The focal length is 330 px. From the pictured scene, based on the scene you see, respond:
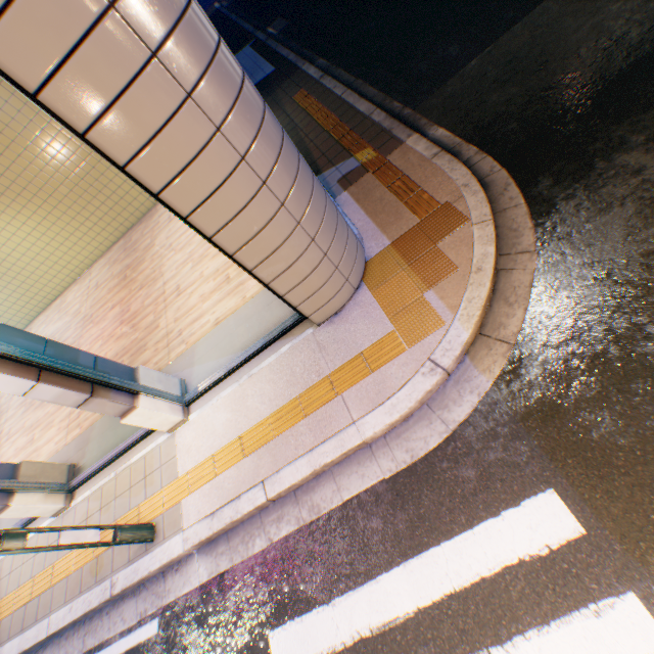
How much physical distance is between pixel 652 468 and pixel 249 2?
22099 millimetres

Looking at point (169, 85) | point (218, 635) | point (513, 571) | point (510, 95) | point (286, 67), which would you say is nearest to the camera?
point (169, 85)

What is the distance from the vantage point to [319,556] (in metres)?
3.47

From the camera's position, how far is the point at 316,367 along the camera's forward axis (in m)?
4.27

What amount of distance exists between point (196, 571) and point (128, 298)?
20.8 feet

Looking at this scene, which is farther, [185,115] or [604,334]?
[604,334]

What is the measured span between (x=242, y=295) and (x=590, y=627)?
5.50m

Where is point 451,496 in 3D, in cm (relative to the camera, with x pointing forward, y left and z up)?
(310, -118, -161)

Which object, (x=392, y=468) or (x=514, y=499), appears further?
(x=392, y=468)

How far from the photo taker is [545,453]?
9.47ft

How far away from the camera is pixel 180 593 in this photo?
13.5ft

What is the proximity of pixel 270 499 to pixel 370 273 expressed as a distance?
3100 mm

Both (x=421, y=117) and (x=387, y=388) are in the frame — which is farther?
(x=421, y=117)

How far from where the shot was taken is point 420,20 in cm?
705

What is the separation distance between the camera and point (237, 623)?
3604mm

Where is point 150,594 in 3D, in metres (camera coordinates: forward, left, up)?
(4.32, 2.33, -3.53)

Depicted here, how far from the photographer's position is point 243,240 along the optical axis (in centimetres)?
317

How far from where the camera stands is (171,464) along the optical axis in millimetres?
4863

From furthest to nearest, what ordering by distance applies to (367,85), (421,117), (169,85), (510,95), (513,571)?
(367,85) > (421,117) > (510,95) > (513,571) > (169,85)

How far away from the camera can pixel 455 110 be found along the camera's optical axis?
532 cm

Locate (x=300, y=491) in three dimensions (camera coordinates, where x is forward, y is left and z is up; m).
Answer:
(3.87, 0.31, -1.94)

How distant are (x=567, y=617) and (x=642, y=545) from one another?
0.76 meters

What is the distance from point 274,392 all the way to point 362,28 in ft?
31.2
